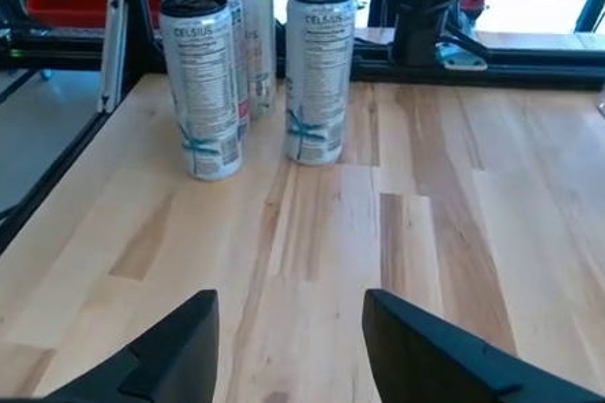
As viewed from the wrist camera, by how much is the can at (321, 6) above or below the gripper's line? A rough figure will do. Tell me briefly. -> Estimate: 0.10 meters up.
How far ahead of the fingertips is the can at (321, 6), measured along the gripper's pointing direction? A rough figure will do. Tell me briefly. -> The can at (321, 6) is 0.28 meters ahead.
